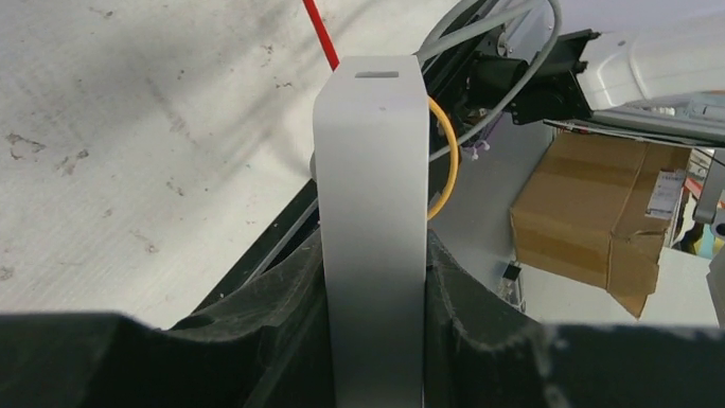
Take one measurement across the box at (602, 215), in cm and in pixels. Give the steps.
True size ≈ 24.4 cm
Endpoints: (522, 191), (666, 234)
Size in pixels = √((666 − 522)² + (234 − 191)²) = 150 px
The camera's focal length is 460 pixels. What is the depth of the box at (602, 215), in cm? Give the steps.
Depth = focal length × true size / size in pixels = 460 × 24.4 / 150 = 74.8 cm
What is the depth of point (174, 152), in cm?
26.7
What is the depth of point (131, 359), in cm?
3.7
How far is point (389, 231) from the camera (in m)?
0.097
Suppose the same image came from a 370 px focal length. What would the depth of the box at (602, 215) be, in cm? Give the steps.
Depth = focal length × true size / size in pixels = 370 × 24.4 / 150 = 60.2 cm
